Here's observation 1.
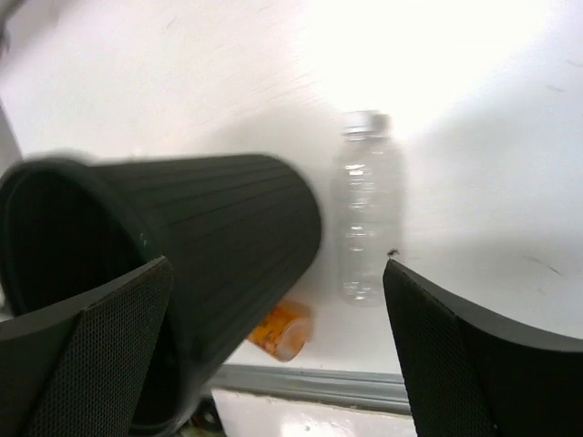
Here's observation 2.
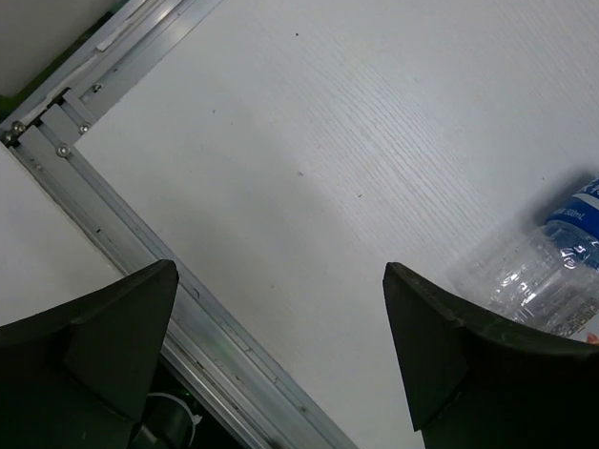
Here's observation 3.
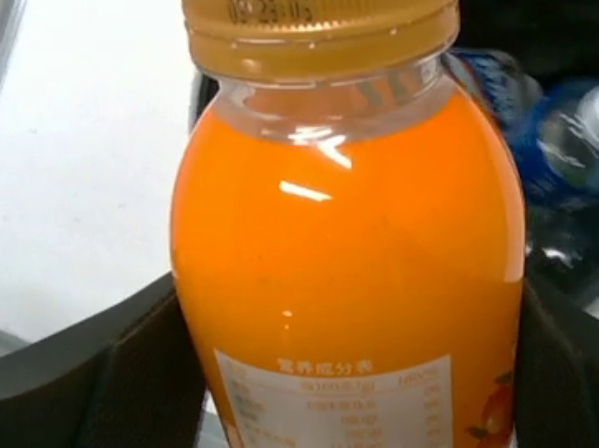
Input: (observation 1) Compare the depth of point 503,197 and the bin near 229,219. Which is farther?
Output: point 503,197
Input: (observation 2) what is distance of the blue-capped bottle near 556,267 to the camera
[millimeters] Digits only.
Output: 343
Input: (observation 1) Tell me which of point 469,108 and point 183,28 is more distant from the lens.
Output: point 183,28
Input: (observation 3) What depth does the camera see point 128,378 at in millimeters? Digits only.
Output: 103
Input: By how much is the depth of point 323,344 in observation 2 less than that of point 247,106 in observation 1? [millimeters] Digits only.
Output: 111
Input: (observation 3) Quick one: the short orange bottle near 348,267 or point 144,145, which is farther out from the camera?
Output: point 144,145
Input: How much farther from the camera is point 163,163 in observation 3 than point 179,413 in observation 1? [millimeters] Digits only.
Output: 421
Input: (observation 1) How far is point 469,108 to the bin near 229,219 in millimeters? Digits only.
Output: 254
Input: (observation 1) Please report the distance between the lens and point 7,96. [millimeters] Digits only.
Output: 706
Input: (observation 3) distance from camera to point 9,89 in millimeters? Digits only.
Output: 756
